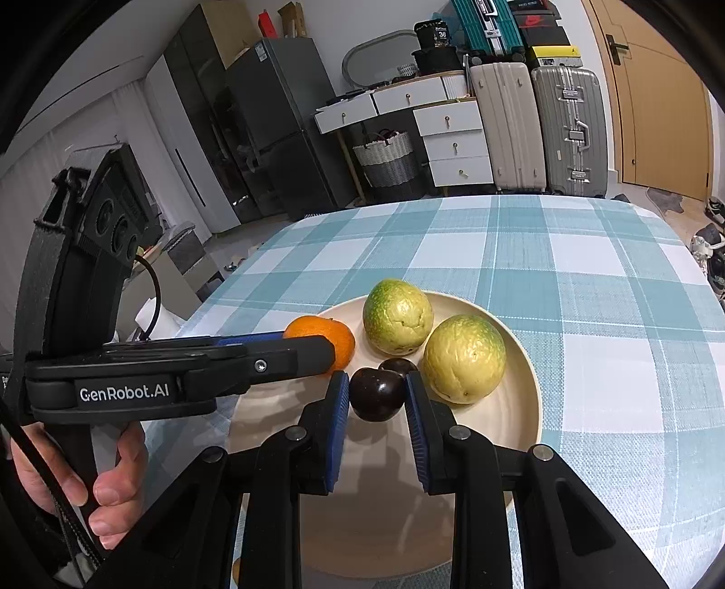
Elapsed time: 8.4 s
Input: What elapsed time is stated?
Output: 8.4 s
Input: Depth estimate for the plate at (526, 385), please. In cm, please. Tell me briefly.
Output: Roughly 13.6 cm.
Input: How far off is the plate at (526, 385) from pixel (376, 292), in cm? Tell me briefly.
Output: Somewhere around 11.5 cm.
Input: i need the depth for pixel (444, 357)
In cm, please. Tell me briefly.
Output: About 14.2 cm from the camera.
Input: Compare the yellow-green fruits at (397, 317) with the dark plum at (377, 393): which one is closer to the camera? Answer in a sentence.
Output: It's the dark plum.
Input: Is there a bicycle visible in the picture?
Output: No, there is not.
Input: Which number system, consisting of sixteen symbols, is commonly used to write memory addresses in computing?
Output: Hexadecimal
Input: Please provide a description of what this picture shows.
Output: A hand-held gripper device holds a dark, round, glossy object above a plate of fruit on a checkered tablecloth, with furniture and suitcases in the background.
